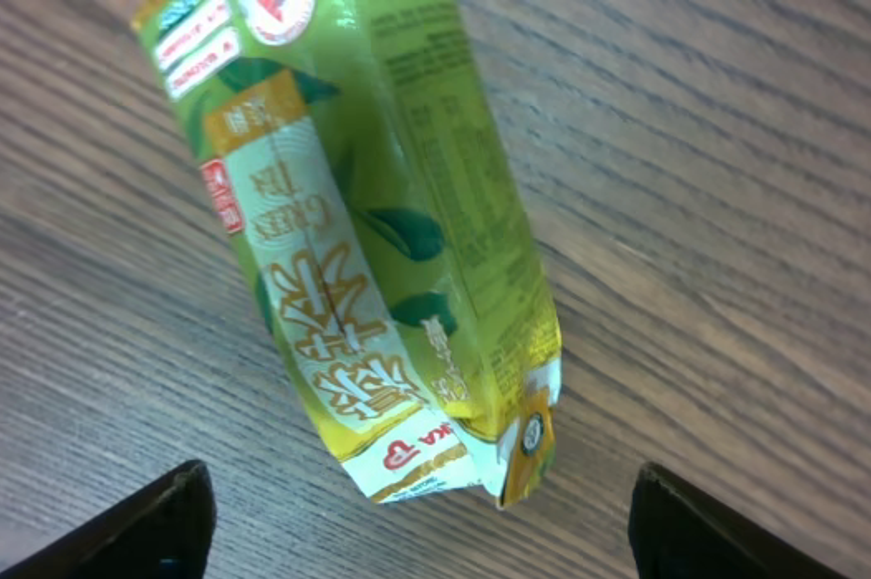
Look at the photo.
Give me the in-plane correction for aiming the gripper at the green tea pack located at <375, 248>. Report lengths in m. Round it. Approximately 0.01 m to the left and 0.04 m up.
